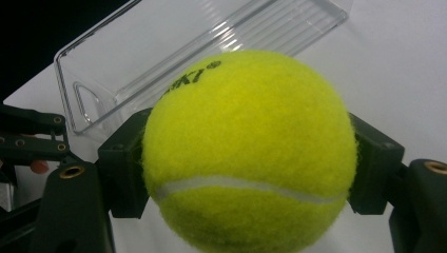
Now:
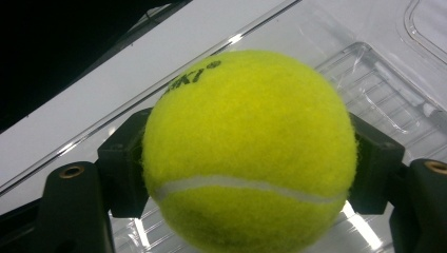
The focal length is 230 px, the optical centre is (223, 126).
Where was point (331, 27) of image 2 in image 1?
out of view
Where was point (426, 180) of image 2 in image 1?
on the gripper
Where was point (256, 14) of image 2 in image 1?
out of view
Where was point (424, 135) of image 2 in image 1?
[324, 19]
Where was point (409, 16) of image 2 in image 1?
out of view
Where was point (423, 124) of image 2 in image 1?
[324, 14]
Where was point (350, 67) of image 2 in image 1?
out of view
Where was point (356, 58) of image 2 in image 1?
out of view
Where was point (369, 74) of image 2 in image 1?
out of view
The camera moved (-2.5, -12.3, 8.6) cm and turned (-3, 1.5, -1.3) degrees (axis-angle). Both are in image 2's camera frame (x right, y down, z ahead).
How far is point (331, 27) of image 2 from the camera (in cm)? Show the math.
Match in image 1: out of view, so can't triangulate
Depth ≈ 18.2 cm
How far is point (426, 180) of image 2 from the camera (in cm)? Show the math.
Match in image 1: it moves with the camera, so can't triangulate
Depth ≈ 6.1 cm
